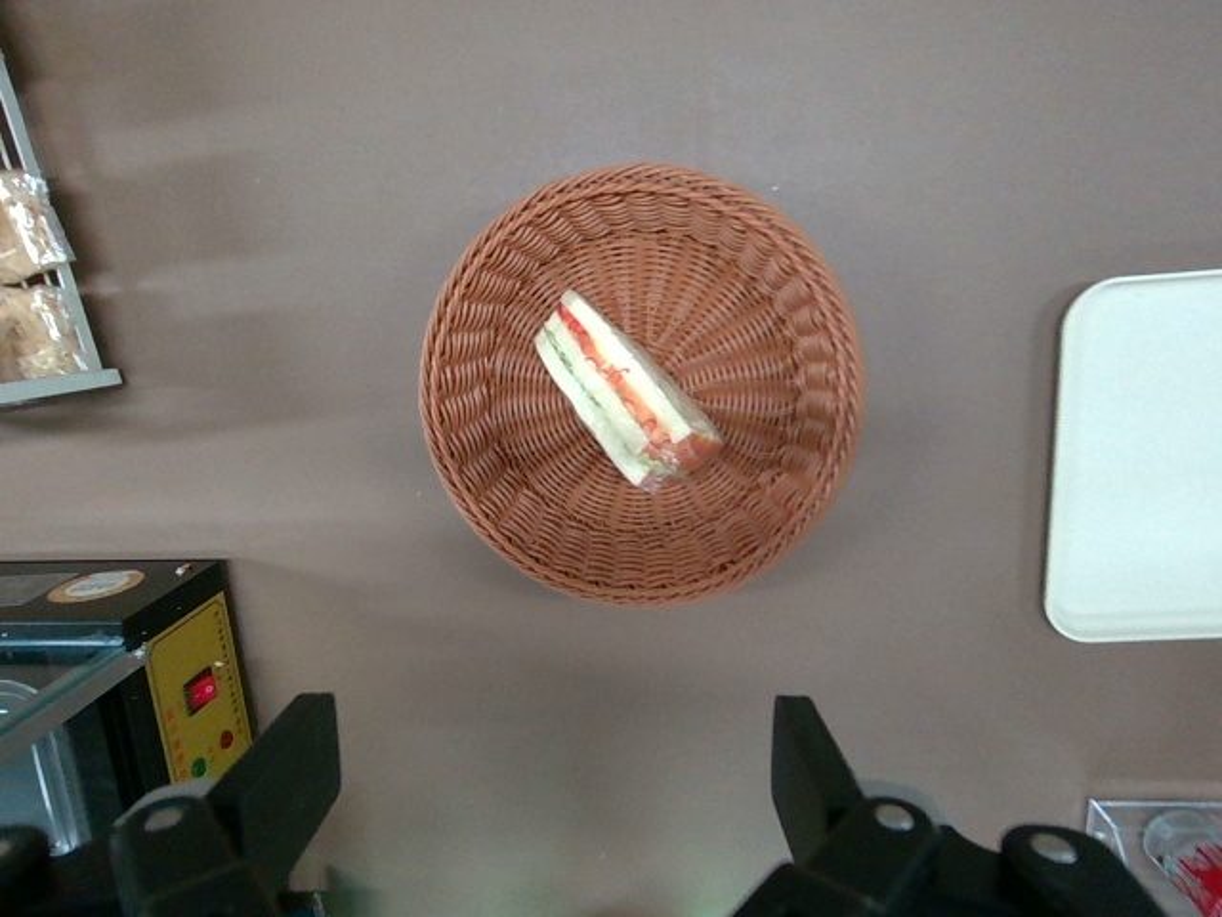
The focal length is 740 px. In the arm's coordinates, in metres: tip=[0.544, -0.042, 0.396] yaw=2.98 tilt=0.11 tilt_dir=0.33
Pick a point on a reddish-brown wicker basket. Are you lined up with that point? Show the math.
Reddish-brown wicker basket: at (684, 258)
Going straight down, the gripper lands at: (637, 459)
Error right in the image ≈ 0.026 m
Error up in the image ≈ 0.117 m
Image right, in the arm's axes = (cos(yaw), sin(yaw)) = (cos(2.98), sin(2.98)) = (-0.987, 0.161)
Image up, in the arm's axes = (-sin(yaw), cos(yaw)) = (-0.161, -0.987)
Move = error right × image right + error up × image up = 0.026 × (-0.987, 0.161) + 0.117 × (-0.161, -0.987) = (-0.044, -0.111) m
Target = tip + move = (0.544, -0.042) + (-0.044, -0.111) = (0.500, -0.153) m
Distance to move = √((-0.044)² + (-0.111)²) = 0.119 m
Lined up (within 0.02 m)? 0.119 ≥ 0.02, so no
